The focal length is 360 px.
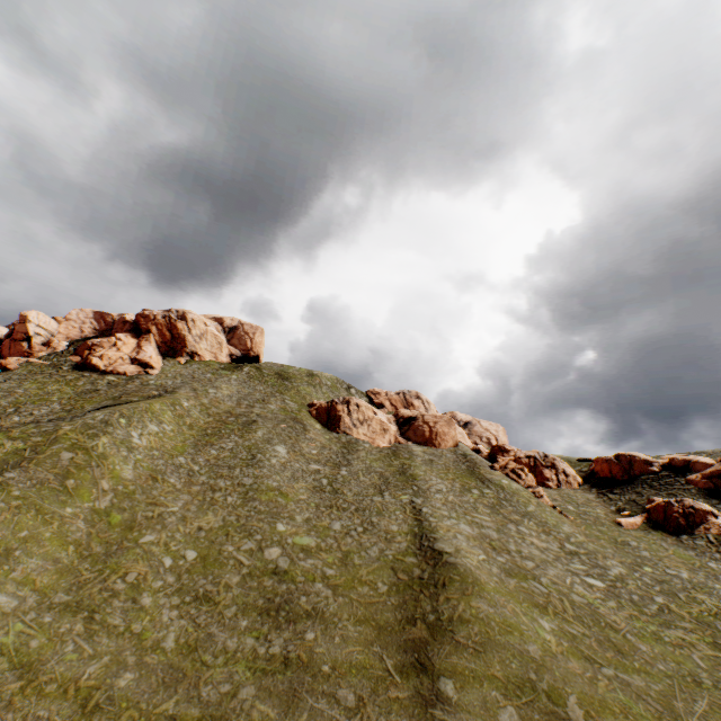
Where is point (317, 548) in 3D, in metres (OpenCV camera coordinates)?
(-3.36, 14.54, 27.95)

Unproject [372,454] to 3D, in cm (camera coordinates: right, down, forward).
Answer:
(160, 1269, 4862)

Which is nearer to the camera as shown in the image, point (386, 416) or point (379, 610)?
point (379, 610)

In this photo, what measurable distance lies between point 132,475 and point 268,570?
15.7 meters

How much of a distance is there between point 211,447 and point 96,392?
25.9 meters

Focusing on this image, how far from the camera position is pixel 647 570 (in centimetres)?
3038

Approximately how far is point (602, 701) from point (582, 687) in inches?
31.9

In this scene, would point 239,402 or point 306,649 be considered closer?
point 306,649

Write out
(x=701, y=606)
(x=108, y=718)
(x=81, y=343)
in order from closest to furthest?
(x=108, y=718) < (x=701, y=606) < (x=81, y=343)

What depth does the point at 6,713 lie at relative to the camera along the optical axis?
14391mm

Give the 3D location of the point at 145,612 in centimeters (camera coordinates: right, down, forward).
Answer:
(-1217, 1427, 2044)

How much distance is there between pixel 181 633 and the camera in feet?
63.9

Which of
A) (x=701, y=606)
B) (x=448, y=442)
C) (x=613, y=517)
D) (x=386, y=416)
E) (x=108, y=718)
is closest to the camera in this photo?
(x=108, y=718)

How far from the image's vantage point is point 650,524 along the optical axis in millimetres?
39438

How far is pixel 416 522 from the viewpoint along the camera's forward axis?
3216 cm

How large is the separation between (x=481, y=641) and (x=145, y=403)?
134ft

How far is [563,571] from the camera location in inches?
1123

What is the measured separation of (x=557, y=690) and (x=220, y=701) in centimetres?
1583

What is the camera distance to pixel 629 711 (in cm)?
1695

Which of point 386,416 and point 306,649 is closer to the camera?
point 306,649

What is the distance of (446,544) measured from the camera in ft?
92.8

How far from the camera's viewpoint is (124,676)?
55.0 ft

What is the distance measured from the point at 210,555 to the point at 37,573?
942 cm
